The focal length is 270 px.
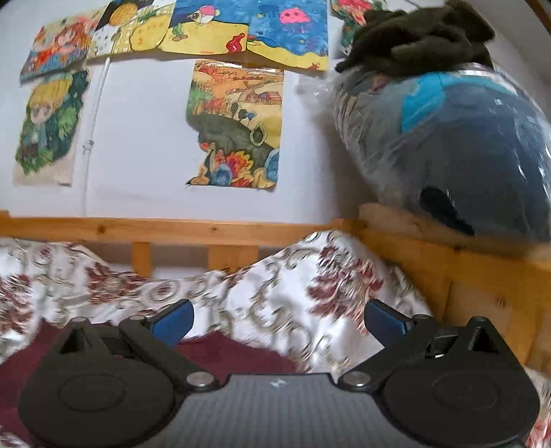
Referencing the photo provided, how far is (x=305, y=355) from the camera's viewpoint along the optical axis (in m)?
0.337

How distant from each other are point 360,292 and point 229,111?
1.810 feet

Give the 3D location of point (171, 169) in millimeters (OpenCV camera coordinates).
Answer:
(-269, -143, 650)

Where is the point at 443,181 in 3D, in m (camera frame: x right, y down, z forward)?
(0.231, -0.061, 0.313)

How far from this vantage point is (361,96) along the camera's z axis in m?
0.506

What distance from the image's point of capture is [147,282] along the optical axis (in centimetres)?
55.0

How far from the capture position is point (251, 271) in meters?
0.554

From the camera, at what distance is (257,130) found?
0.691m

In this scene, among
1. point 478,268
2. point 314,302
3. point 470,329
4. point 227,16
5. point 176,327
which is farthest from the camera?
point 227,16

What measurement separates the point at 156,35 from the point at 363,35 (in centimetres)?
57.4

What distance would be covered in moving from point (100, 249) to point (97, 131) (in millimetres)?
324

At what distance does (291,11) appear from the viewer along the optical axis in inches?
26.72

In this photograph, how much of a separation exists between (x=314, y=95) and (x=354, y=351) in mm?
671

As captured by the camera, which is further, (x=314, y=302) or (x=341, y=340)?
(x=314, y=302)

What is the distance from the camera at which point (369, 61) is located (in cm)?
50.6

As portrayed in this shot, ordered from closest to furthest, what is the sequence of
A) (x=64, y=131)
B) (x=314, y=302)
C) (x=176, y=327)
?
(x=176, y=327)
(x=314, y=302)
(x=64, y=131)

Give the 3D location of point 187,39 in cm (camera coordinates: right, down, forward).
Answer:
(-25.7, -54.3, 61.6)

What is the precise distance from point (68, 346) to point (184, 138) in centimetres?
66.9

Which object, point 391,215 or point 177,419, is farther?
point 391,215

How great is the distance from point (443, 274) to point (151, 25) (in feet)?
3.193

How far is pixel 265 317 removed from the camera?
0.428 metres

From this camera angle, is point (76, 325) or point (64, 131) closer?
point (76, 325)

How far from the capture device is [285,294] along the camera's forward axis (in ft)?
1.511
